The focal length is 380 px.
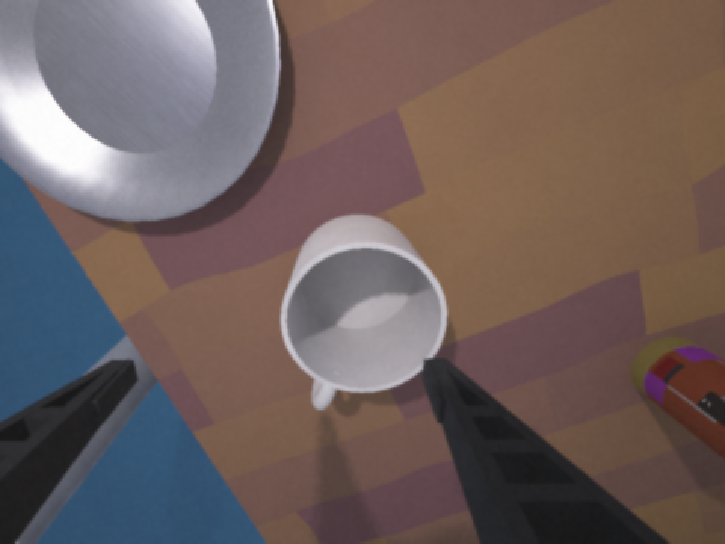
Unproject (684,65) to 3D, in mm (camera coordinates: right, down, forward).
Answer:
(200, -130, 251)

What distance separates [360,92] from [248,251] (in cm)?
13.1

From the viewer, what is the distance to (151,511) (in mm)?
1379

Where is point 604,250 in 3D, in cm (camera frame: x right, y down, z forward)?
(17.4, -1.6, 28.8)

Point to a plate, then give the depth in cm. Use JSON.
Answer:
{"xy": [115, 94], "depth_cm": 22.7}

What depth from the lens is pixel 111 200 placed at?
9.19 inches

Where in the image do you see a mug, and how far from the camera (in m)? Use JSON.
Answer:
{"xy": [361, 309], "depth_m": 0.286}

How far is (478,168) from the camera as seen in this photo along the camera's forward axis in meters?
0.26

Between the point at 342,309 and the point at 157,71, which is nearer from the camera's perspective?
the point at 157,71

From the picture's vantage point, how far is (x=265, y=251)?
0.887ft

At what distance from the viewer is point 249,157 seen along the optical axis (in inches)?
8.97

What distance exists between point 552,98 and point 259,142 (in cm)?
18.9

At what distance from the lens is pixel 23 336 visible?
1117 mm

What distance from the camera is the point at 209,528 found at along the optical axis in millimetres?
1422

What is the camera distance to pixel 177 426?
4.144 feet

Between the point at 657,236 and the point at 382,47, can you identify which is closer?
the point at 382,47

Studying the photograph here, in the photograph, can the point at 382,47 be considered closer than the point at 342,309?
Yes

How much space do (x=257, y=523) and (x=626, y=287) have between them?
14.96 inches

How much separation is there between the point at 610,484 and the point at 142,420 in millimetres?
1357
